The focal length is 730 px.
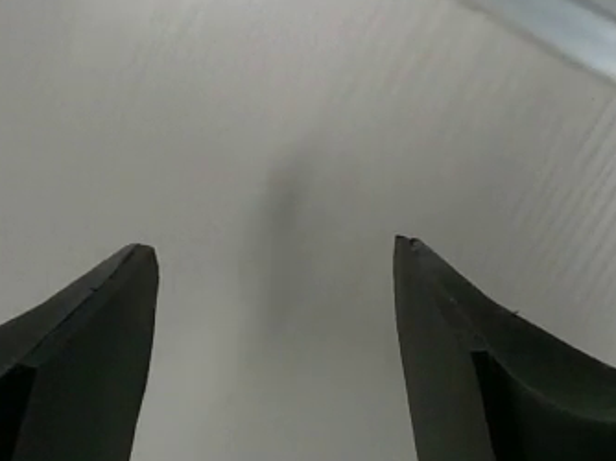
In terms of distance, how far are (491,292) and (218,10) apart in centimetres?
11.3

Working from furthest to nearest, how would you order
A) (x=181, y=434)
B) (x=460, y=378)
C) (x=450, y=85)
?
(x=181, y=434), (x=450, y=85), (x=460, y=378)

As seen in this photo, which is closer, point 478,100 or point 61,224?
point 478,100

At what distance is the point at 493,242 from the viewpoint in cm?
21.1

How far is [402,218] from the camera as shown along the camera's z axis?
21.1 centimetres

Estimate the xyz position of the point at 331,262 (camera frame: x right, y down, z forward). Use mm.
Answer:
(7, 9, 218)

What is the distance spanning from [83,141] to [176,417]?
94 millimetres

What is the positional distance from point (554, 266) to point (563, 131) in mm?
39

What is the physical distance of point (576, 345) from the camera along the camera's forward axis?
8.62 inches

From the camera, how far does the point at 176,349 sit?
23.3 centimetres

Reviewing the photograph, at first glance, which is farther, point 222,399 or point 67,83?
point 222,399

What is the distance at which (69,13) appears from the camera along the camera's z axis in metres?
0.201

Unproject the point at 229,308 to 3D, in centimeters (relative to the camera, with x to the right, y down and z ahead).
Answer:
(-2.4, 2.4, 22.7)

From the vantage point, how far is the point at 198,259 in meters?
0.222

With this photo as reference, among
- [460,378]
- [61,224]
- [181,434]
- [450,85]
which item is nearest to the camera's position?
[460,378]

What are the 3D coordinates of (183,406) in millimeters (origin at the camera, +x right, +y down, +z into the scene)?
(-40, 56, 240)

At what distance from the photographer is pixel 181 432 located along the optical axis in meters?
0.243

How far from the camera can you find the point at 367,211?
0.211 m

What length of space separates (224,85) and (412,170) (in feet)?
0.191

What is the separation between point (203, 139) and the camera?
209mm

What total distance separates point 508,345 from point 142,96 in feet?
0.478

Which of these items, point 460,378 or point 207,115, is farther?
point 207,115

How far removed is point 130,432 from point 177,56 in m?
0.110
